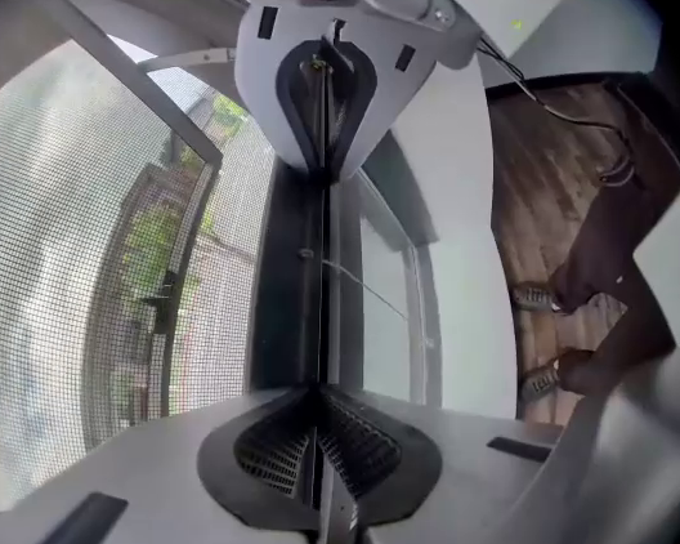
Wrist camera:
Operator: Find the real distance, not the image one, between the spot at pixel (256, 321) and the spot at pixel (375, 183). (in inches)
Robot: 23 inches or so.
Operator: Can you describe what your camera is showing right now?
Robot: A gripper is in front of a window with a mesh screen and greenery outside, while a person in dark trousers and sneakers stands on a wooden floor to the right.
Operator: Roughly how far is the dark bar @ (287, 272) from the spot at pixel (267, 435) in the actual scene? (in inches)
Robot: Roughly 3 inches.
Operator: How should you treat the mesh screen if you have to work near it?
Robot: Gently, without poking or pushing it
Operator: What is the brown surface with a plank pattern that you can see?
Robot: A wooden floor
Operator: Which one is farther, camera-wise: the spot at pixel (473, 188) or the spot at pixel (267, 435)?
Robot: The spot at pixel (473, 188) lies farther out.
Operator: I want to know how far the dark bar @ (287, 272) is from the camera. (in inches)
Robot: Its depth is about 5 inches.
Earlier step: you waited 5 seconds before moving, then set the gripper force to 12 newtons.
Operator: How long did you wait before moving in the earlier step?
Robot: 5 seconds
